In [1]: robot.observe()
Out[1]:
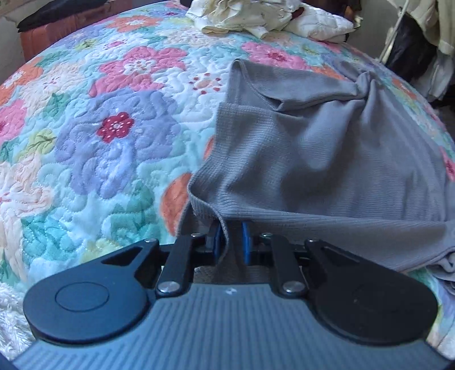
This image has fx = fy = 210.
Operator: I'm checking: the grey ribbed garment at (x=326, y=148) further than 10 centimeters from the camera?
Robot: Yes.
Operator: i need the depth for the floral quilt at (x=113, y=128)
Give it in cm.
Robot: ~22.0 centimeters.
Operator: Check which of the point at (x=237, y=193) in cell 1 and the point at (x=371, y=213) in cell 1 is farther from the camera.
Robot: The point at (x=371, y=213) in cell 1.
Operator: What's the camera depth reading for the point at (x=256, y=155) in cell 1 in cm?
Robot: ~17.1 centimeters.
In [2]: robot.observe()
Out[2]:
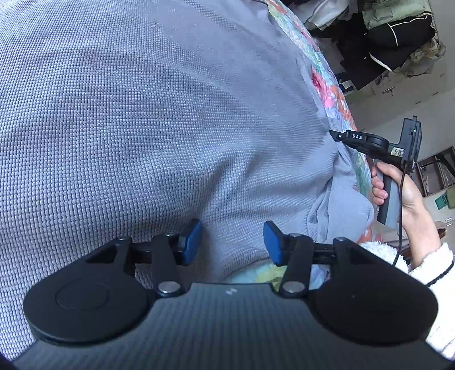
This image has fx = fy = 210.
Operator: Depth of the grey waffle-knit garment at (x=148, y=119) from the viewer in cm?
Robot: ~14.6 centimeters.
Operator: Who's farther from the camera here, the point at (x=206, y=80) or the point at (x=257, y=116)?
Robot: The point at (x=257, y=116).
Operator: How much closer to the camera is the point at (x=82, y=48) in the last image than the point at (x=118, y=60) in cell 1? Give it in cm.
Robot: 19.0 centimeters.
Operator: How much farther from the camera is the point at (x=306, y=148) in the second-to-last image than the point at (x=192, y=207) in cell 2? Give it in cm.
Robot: 7.6 centimeters.
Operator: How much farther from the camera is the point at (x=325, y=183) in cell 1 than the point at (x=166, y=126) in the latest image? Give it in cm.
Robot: 6.3 centimeters.
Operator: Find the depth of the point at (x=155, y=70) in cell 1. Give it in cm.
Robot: ~29.6 centimeters.
